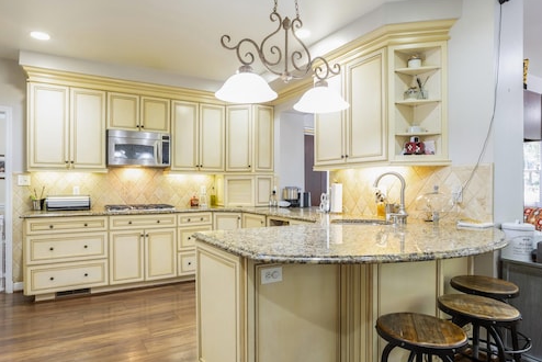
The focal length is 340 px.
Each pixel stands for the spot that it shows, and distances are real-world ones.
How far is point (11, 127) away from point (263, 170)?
122 inches

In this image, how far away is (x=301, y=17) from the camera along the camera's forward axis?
9.78 feet

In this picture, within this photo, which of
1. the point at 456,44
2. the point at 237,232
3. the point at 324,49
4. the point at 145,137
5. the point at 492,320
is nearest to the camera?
the point at 492,320

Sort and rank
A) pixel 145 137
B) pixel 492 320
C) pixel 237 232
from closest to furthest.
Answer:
pixel 492 320
pixel 237 232
pixel 145 137

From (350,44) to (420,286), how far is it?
215 centimetres

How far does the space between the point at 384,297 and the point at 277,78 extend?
302 centimetres

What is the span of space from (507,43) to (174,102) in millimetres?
3560

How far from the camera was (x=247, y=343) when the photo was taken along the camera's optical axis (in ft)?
5.14

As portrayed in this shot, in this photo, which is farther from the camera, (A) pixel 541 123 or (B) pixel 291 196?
(B) pixel 291 196

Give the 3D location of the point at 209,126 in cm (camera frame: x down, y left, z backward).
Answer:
(-75, 86, -470)

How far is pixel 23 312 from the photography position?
3244 millimetres

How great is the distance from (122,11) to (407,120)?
2.59 meters

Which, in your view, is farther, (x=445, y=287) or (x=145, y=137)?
(x=145, y=137)

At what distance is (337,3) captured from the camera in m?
2.77

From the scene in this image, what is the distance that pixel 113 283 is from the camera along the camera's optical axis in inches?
151

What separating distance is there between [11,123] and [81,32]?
5.09 ft

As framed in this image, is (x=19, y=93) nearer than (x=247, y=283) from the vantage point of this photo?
No

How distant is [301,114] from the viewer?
5.26 meters

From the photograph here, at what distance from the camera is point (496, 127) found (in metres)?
2.53

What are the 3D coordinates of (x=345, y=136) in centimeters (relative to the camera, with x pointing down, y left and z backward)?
(-43, -71, -332)

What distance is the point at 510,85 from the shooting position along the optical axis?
2.59m

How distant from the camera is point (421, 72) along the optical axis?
2930mm

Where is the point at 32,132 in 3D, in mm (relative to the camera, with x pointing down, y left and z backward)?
(-538, 2633, -3689)
